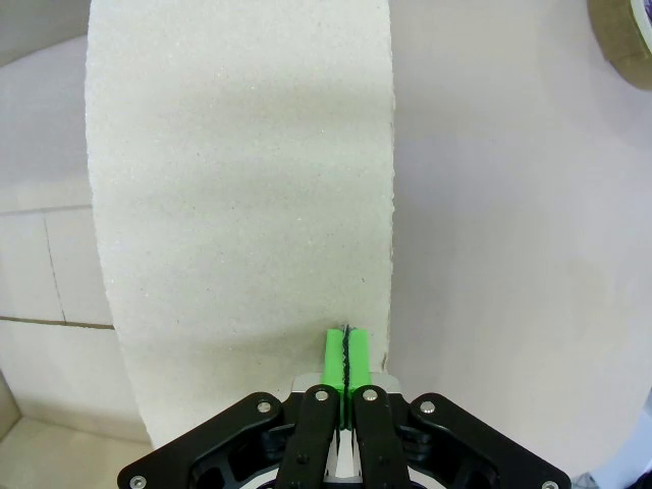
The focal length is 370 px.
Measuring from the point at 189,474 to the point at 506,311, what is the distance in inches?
9.67

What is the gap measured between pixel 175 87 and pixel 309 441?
4.53 inches

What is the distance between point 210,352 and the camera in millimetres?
138

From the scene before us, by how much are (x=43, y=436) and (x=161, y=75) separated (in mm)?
368

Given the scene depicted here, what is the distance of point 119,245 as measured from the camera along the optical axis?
122 mm

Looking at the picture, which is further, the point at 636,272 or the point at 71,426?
the point at 71,426

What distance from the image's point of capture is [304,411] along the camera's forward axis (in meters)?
0.092

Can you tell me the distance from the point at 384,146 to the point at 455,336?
18.1 centimetres

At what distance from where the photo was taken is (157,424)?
0.483 ft

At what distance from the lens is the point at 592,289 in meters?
0.250

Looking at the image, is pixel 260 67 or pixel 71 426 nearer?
pixel 260 67

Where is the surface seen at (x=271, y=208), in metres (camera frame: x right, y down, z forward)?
(-0.019, -0.015, 0.125)

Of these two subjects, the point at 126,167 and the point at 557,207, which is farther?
the point at 557,207

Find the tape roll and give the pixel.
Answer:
(623,24)

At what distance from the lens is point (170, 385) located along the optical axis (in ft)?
0.462

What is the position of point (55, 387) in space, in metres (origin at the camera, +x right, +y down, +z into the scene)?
(-0.253, 0.125, 0.259)

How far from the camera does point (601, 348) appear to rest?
267 millimetres

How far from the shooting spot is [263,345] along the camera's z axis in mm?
139
